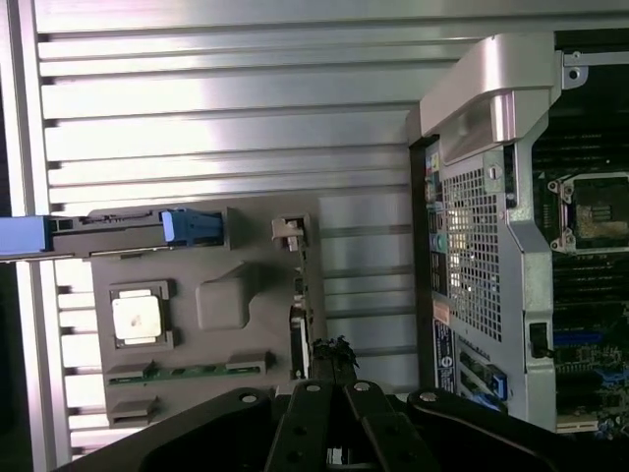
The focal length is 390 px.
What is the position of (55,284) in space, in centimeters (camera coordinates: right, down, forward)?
(-24.9, 4.3, 36.9)

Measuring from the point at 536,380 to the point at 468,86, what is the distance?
0.567 ft

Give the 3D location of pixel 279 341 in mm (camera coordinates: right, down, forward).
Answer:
(-33, 97, 372)

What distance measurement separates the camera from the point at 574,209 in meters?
0.359

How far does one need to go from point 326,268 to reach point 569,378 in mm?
255

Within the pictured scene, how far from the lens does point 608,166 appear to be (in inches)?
14.11

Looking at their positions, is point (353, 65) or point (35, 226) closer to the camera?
point (35, 226)

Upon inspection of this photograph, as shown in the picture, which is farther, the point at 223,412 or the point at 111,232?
the point at 111,232

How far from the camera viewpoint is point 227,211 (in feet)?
1.083

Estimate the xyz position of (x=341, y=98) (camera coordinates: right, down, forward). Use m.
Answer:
(0.027, -0.136, 0.370)

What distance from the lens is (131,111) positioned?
1.204 feet

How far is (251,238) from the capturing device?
36.8 centimetres

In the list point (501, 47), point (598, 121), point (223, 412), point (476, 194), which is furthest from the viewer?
point (598, 121)

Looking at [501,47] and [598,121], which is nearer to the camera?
[501,47]

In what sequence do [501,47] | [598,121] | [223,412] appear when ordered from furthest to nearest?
[598,121] > [501,47] > [223,412]

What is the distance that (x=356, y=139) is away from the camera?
37.2 cm

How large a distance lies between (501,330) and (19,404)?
0.443m

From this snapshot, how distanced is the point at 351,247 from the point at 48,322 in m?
0.302

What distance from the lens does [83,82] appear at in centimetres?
36.6

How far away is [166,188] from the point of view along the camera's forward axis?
1.215ft

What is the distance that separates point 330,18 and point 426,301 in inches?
11.18

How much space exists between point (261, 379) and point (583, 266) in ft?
1.062

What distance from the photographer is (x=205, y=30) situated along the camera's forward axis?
36.6 cm
